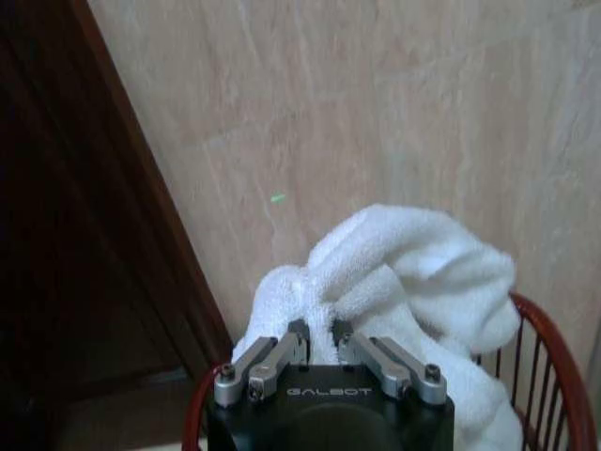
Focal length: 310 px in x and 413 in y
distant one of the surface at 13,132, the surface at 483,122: the surface at 13,132
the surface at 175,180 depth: 0.351 m
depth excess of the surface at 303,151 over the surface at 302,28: 0.048 m
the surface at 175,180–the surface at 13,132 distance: 0.219 m
